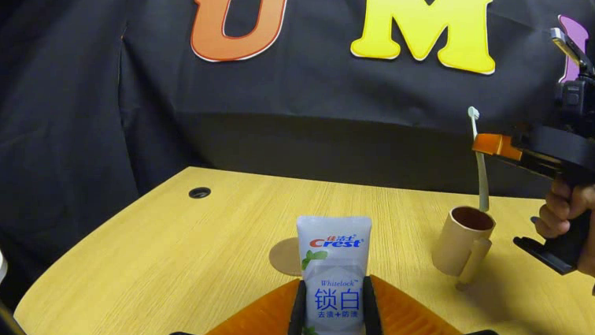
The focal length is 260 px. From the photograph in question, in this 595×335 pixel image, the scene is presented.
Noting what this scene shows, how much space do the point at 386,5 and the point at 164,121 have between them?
68.1cm

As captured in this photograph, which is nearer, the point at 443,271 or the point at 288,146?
the point at 443,271

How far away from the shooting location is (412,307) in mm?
95

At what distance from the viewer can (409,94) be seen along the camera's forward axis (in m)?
0.515

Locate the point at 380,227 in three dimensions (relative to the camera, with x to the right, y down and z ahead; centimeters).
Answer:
(15.0, 12.5, 43.0)

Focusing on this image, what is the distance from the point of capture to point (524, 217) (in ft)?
1.370

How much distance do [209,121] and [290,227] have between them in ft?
1.265

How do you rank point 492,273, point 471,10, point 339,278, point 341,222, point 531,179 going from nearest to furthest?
1. point 339,278
2. point 341,222
3. point 492,273
4. point 471,10
5. point 531,179

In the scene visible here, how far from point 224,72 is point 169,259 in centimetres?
49.2

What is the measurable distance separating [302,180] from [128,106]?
60.4 cm

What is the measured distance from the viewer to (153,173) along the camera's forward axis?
27.94 inches

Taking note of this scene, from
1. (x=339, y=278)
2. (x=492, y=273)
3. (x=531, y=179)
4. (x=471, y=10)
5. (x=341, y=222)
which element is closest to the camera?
(x=339, y=278)

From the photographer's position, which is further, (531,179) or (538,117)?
(531,179)

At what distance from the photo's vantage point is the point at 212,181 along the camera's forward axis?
61.3 centimetres

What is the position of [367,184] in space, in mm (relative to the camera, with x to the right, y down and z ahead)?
(173, 46, 602)

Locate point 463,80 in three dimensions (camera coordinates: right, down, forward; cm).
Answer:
(38.2, -24.7, 47.2)

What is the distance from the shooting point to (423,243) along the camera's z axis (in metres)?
0.375

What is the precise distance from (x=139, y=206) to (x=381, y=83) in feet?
2.079

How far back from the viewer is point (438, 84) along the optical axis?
491 mm

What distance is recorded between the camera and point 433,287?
28.0 cm

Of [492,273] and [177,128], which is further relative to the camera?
[177,128]

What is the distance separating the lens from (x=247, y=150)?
63.4 centimetres

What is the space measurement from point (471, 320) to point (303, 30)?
2.318 ft
